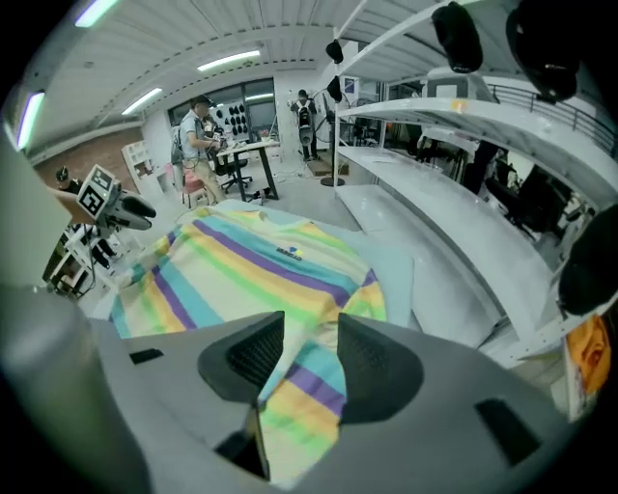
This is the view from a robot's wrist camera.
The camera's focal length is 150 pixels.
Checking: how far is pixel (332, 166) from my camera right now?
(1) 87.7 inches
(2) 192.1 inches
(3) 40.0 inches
(1)
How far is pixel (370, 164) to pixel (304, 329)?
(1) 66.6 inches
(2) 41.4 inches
(2)
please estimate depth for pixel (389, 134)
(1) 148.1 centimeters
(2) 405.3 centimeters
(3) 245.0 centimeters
(2)
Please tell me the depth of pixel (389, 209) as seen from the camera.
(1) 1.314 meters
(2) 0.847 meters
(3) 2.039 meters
(1)
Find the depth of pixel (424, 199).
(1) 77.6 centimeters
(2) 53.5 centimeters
(2)
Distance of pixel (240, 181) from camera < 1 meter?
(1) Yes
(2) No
(2)
